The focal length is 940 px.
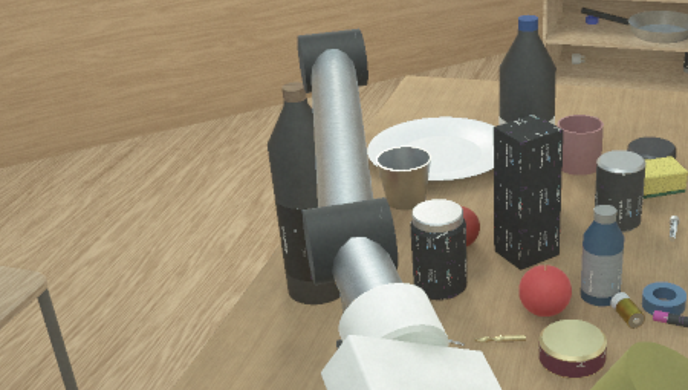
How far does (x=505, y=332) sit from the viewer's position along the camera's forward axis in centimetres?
123.5

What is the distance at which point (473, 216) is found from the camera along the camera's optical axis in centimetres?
140.9

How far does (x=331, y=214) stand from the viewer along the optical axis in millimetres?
648

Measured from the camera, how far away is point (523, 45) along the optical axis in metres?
1.400

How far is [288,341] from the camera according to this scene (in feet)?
4.148

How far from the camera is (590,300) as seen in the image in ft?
4.162

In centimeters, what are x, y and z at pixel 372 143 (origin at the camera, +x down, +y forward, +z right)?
(-9.6, 174.8, 5.3)

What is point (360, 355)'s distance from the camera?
1.774ft

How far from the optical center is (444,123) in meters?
1.809

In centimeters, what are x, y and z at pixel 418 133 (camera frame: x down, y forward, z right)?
(-11.6, 179.0, 14.2)

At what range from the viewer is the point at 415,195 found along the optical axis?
1.535m

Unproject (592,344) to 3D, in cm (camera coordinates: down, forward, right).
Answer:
(18.6, 113.9, 30.8)
